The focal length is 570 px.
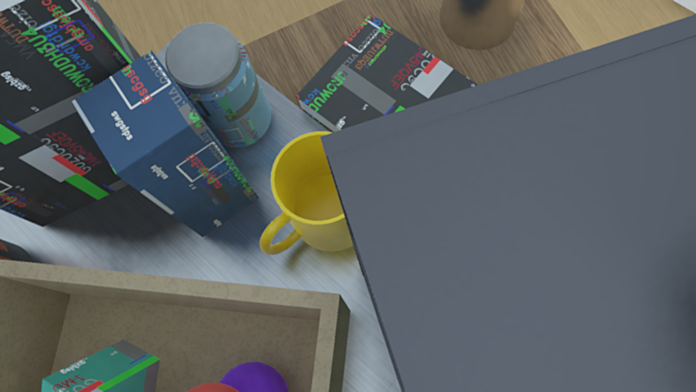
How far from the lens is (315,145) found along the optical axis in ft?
1.718

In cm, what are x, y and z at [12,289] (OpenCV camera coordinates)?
(-29.1, 8.1, 49.7)

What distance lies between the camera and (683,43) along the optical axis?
265mm

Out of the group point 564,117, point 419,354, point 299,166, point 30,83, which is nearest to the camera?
point 419,354

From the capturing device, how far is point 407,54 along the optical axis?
2.005 ft

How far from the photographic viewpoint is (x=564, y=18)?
64.35 inches

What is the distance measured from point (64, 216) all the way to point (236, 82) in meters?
0.259

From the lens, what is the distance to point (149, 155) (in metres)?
0.417

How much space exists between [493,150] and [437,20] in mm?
438

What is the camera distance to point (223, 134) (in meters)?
0.587

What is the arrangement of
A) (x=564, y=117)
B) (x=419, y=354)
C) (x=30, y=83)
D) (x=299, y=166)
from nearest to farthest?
(x=419, y=354), (x=564, y=117), (x=30, y=83), (x=299, y=166)

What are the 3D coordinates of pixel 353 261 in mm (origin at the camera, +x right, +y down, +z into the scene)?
(6, 66, 577)

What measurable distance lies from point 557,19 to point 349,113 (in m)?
0.263

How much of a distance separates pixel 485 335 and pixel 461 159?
77 mm

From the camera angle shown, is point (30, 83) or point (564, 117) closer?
point (564, 117)

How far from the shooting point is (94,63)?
1.437 feet

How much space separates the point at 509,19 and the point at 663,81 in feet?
1.180

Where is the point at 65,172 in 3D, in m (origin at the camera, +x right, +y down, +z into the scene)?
(-0.268, -0.023, 0.545)

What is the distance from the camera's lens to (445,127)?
26.1cm

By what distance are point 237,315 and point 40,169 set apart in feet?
0.742

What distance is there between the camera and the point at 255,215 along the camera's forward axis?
0.600 m

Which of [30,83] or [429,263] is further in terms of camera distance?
[30,83]
